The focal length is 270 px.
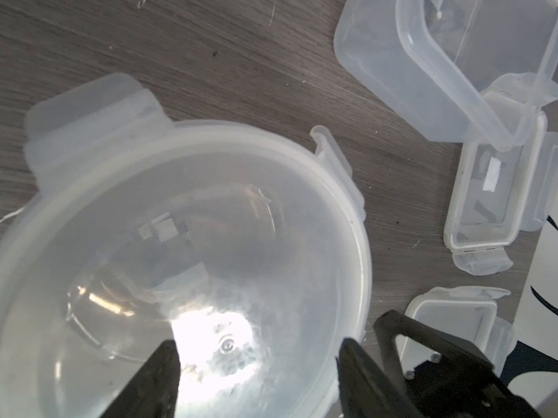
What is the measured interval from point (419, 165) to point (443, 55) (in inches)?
5.30

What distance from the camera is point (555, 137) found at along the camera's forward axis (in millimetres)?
420

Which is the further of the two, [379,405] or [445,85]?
[445,85]

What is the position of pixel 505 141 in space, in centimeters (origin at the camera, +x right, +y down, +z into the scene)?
(17.4, -5.0, 23.1)

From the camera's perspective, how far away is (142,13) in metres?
0.136

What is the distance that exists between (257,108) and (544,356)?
64.6cm

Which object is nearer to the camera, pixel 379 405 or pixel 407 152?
pixel 379 405

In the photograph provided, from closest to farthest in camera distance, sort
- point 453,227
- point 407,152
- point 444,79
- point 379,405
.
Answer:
point 379,405, point 444,79, point 407,152, point 453,227

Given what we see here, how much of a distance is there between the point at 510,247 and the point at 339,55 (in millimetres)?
414

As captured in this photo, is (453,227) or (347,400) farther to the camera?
(453,227)

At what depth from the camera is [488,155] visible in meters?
0.352

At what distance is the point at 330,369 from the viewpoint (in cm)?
15.6

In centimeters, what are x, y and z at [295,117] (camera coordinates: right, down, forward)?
(1.1, -6.3, 20.0)

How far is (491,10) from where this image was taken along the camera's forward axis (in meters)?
0.298

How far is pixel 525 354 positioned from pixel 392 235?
1.512 feet

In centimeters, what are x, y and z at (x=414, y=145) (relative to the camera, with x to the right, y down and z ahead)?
(12.9, -5.8, 27.9)

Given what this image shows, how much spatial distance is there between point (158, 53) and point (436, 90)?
17.9cm

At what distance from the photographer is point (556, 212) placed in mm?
530

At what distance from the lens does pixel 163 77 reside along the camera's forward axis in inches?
5.81

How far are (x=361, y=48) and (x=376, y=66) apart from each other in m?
0.016

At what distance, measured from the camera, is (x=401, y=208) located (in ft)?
0.936

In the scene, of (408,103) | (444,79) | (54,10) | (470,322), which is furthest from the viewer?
(470,322)

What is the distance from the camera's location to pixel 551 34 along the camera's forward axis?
0.854 feet
